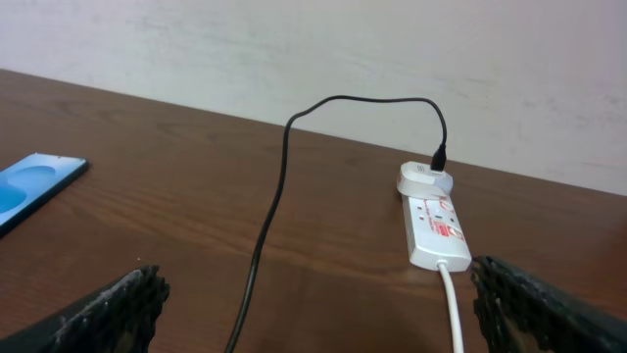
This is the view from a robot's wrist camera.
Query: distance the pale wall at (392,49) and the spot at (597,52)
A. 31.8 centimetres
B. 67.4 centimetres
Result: A
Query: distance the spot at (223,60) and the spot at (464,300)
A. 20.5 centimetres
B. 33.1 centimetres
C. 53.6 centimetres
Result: C
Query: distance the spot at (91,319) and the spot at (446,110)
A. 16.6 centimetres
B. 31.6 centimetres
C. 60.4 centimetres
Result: C
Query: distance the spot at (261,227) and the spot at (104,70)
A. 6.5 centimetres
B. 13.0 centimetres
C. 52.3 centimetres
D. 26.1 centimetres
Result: C
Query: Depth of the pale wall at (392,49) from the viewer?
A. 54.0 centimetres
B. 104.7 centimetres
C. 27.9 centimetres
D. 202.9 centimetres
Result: A
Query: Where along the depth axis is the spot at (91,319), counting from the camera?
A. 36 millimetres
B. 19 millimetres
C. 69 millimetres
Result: C
